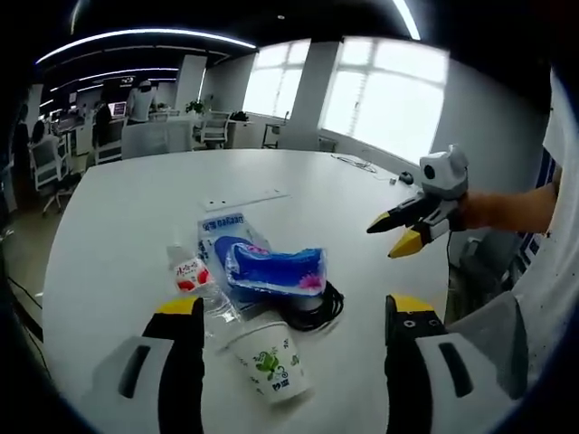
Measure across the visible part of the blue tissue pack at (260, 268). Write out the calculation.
Real span: about 13.9 cm
Edges: (223, 268), (325, 268)
Span in pixels = 325 - 223 = 102 px
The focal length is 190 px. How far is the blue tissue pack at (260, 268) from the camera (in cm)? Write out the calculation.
Depth = focal length * real span / span in pixels = 190 * 13.9 / 102 = 25.9 cm
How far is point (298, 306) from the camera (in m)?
0.263
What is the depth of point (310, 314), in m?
0.249
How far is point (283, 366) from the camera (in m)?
0.137
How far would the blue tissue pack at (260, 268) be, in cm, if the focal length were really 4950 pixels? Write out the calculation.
Depth = focal length * real span / span in pixels = 4950 * 13.9 / 102 = 674.6 cm
